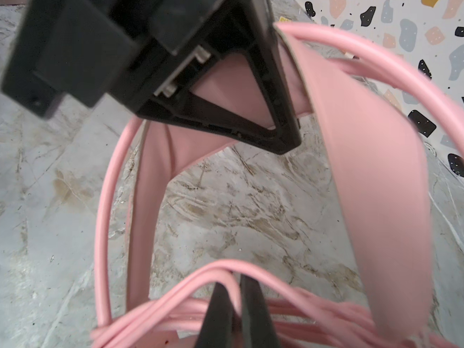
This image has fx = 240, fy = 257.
### Please estimate how far the pink headband at (226, 88) lies ahead of the gripper tips along its pointing axis. In centimeters, please.
4.6

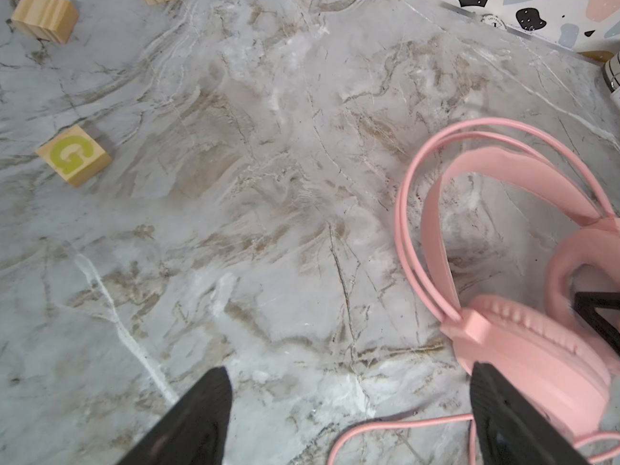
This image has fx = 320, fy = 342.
### Please estimate how far the pink headset at (557, 362) lies ahead of the gripper tips along its pointing axis. In centimeters, please.
7.8

